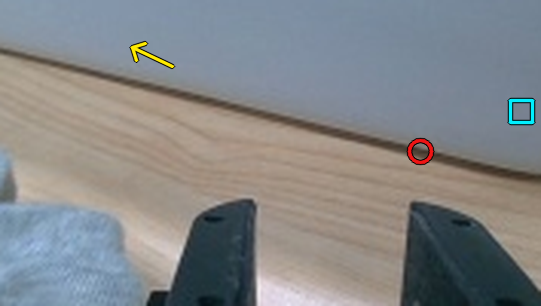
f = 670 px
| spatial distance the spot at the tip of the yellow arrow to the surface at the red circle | 8.8 centimetres. |
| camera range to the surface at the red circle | 17.5 centimetres. |
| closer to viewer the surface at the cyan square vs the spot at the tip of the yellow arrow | The surface at the cyan square. |
